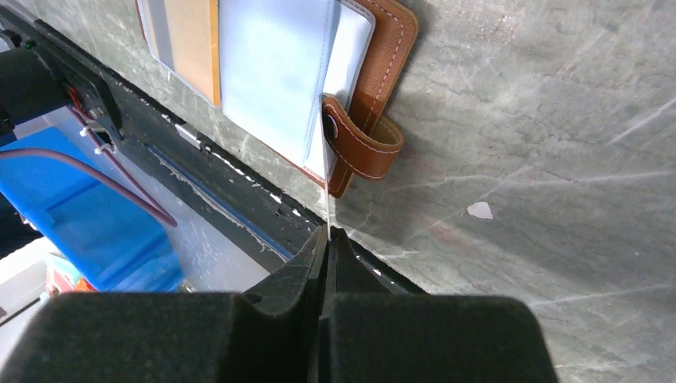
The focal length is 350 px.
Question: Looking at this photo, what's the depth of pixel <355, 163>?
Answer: Approximately 5 in.

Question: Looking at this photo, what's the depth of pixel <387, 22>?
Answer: Approximately 4 in.

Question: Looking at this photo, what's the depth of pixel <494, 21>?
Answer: Approximately 4 in.

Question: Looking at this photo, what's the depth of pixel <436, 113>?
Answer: Approximately 5 in.

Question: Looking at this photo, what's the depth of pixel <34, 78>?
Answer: Approximately 13 in.

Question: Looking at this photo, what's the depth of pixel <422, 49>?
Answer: Approximately 4 in.

